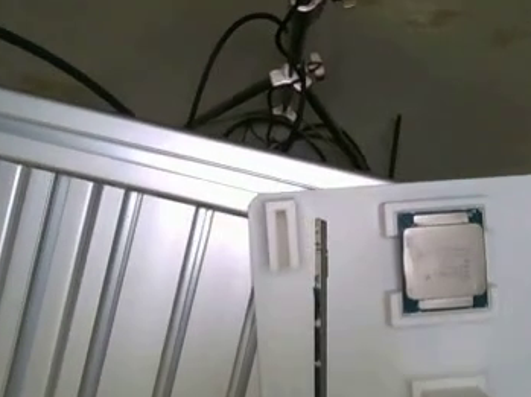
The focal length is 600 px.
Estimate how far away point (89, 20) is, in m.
1.187
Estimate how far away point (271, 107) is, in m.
1.137
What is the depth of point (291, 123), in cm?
114.7
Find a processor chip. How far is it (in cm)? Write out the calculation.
Pixel: (445, 263)
Edges: (441, 212), (446, 309)
Size in pixels = sqrt((446 - 441)**2 + (309 - 212)**2) = 97 px
Real size ~ 5.0 cm
Depth = focal length * real size / size in pixels = 600 * 5.0 / 97 = 30.9 cm
